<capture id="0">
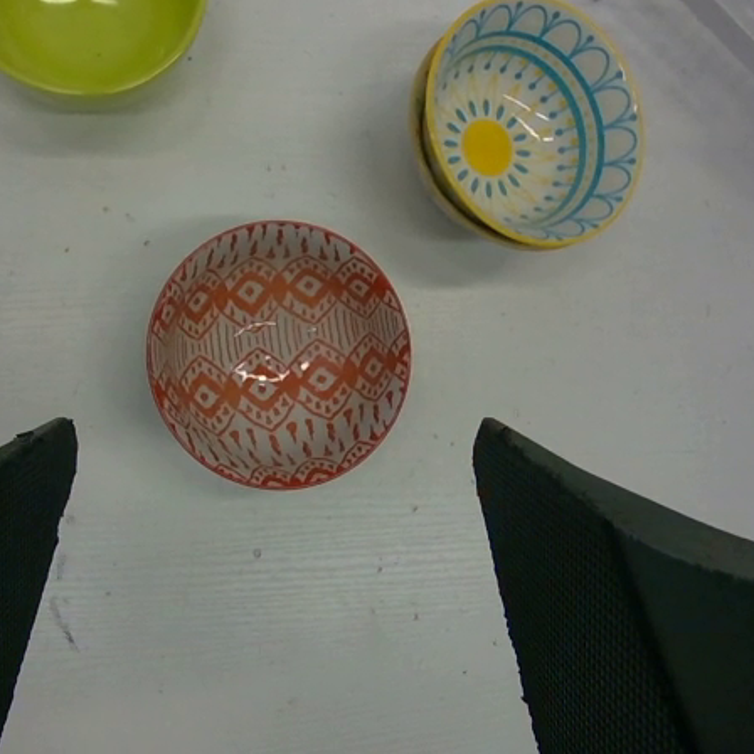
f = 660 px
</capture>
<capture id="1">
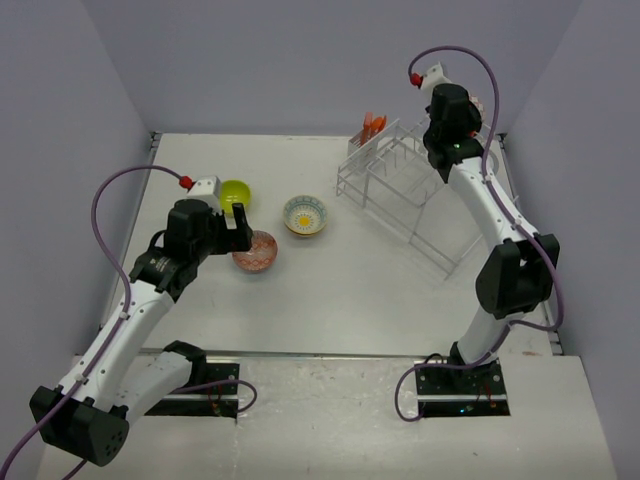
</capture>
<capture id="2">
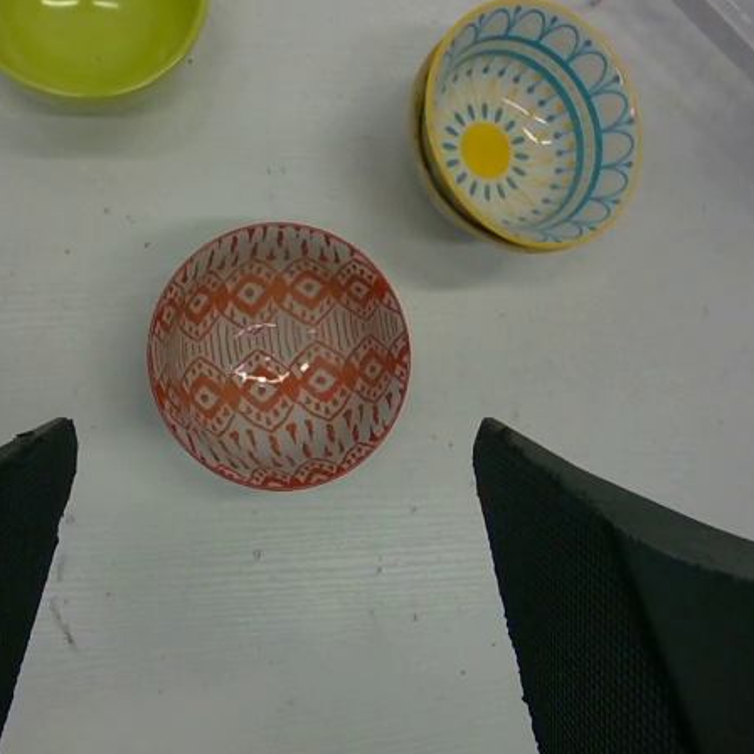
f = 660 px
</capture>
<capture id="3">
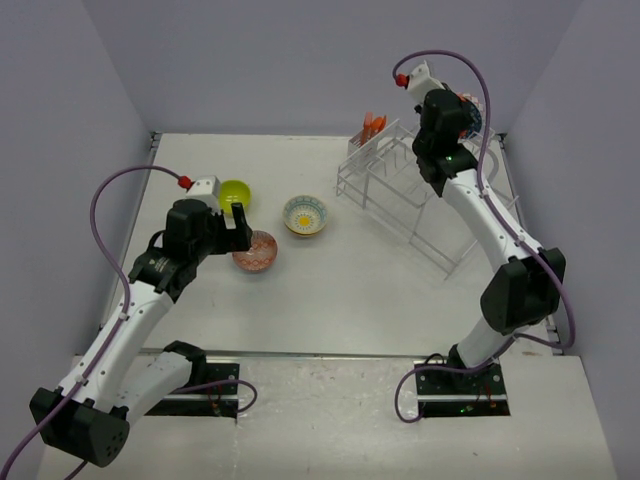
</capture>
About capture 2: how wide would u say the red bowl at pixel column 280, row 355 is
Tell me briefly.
I'd estimate 11.6 cm.

